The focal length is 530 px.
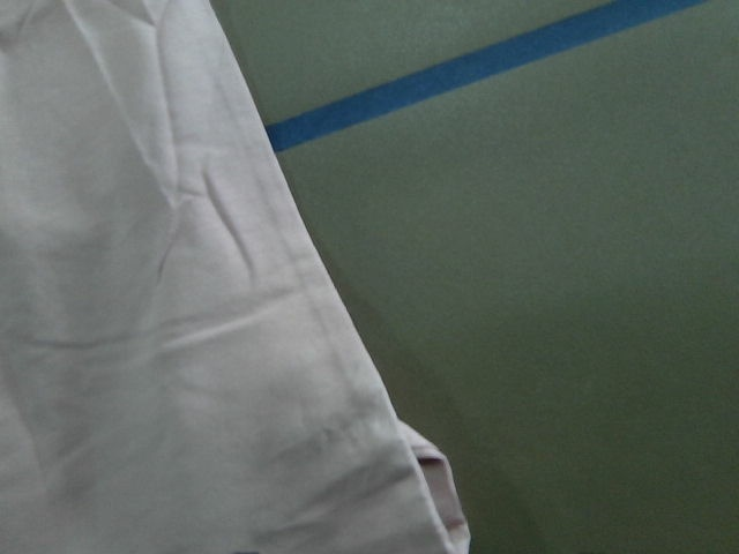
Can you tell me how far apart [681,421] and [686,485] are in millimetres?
18

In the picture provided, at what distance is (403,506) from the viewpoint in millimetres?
155

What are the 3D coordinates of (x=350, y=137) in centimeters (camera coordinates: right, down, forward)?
(-0.7, -4.6, 17.7)

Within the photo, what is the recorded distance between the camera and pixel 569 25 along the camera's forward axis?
172mm

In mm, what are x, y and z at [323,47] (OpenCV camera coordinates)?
(-16, -78, 183)

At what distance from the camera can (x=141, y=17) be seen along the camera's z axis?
0.616 ft

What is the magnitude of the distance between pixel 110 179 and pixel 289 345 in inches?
3.34

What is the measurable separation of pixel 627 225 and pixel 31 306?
0.639 feet

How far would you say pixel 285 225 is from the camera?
6.88 inches

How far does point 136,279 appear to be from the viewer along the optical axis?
176 mm

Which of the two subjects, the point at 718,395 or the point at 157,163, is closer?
the point at 718,395

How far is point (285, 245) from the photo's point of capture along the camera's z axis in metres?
0.174

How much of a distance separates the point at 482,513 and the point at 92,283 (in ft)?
0.473

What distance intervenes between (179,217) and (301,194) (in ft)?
0.134

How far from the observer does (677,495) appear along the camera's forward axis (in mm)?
150

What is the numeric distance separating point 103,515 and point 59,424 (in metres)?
0.033

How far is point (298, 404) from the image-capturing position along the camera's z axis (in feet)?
0.534

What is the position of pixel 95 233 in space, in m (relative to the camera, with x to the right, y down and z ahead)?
(-0.093, -0.014, 0.180)

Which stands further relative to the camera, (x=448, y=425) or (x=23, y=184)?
(x=23, y=184)

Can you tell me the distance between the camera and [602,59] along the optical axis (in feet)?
0.555

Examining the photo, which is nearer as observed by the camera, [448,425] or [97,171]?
[448,425]
